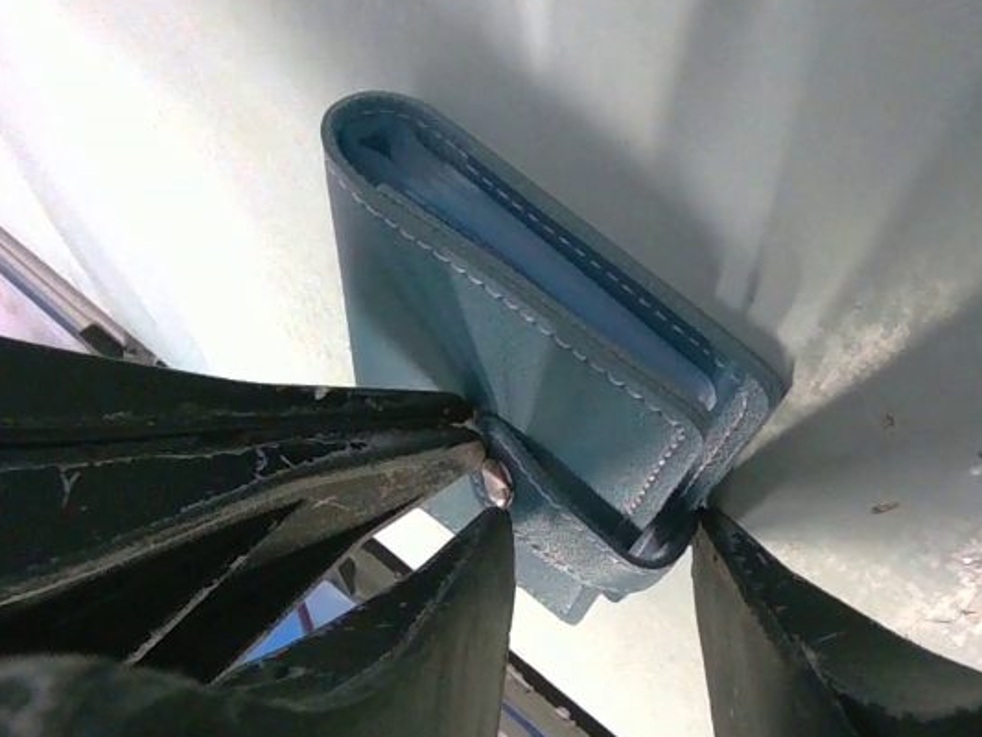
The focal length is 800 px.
[request] Give the horizontal offset in the image from the fingertips to the card holder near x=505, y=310. I need it in centimeters. Tell me briefly.
[reply] 1.4 cm to the left, more or less.
